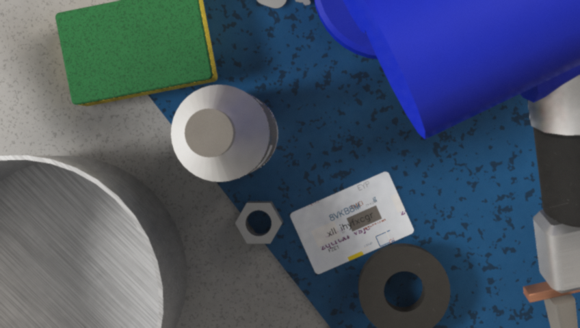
Distance, pixel (x=376, y=302) to pixel (x=219, y=280) (metres)? Leave out the unit.
0.128
What's the straight distance from the card at (x=351, y=223) over to the sponge at (x=135, y=48) (metres)? Leave out the unit.
0.218
Tell me the distance between the camera and the bottle at (x=223, y=133). (Unit: metres) Leave out the unit.
0.524
What distance is the sponge at (x=135, y=48) from the camera at (metres)? Leave out the unit.
0.656
how far away is the nut at (x=254, y=236) from the camera in this shot
(Unit: metres) Leave out the unit.
0.673
